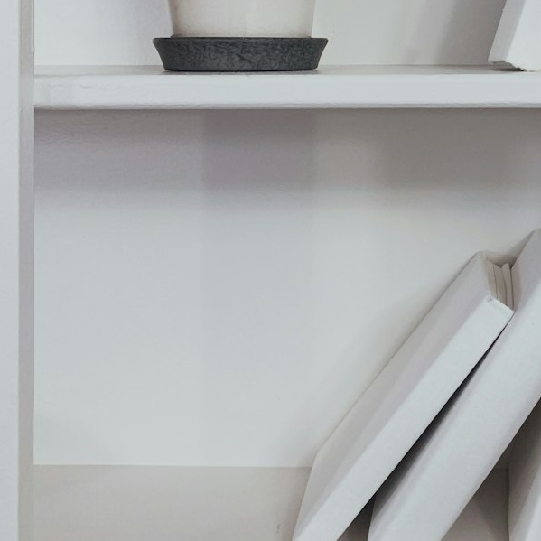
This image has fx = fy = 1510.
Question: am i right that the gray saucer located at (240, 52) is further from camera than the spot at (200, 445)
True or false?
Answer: false

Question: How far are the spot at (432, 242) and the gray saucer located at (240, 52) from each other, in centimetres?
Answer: 27.1 cm

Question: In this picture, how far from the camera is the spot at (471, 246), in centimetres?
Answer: 109.0 cm

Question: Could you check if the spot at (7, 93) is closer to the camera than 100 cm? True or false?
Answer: true

